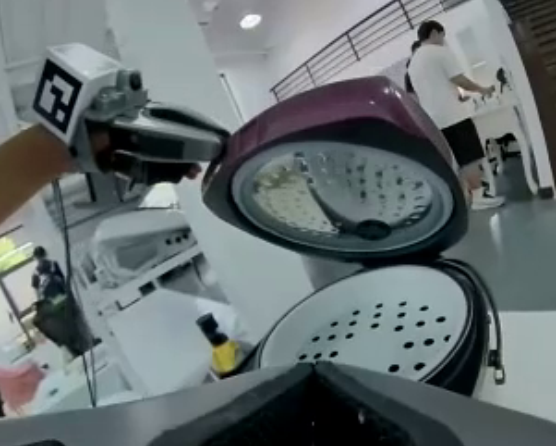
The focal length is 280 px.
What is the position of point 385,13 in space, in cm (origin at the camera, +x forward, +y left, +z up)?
(502.9, -222.4, 464.0)

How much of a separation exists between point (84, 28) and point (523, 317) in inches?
100.31

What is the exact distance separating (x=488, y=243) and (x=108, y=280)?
6.908 feet

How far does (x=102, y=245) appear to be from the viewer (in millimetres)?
935

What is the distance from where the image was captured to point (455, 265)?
0.30m

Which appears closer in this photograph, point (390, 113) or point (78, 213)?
point (390, 113)

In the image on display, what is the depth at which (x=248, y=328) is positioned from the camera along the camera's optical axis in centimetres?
104.1

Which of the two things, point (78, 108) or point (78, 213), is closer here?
point (78, 108)

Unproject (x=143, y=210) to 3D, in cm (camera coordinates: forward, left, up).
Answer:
(107.3, 53.7, 5.2)

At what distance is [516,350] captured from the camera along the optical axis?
1.023ft

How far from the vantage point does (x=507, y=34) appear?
4.296ft

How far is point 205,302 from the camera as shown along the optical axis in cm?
172.8

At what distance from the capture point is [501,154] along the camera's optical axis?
8.611 feet

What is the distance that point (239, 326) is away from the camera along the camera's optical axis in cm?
122.2

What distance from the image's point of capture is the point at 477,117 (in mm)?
1836

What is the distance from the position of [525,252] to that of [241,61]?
25.975 feet

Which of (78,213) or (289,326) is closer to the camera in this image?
(289,326)

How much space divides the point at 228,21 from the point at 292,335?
772.9 centimetres

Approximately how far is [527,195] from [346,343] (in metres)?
2.46

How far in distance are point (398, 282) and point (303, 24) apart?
26.353 ft

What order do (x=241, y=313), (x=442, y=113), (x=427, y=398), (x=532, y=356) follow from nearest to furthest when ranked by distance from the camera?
(x=427, y=398) → (x=532, y=356) → (x=241, y=313) → (x=442, y=113)

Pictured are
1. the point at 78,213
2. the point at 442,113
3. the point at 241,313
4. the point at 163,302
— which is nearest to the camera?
the point at 241,313

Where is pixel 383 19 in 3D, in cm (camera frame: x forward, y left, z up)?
(509.9, -219.7, 453.0)
